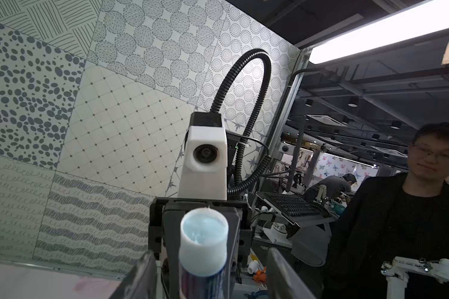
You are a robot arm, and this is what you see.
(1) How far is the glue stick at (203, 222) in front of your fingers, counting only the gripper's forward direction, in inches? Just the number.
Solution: 0.5
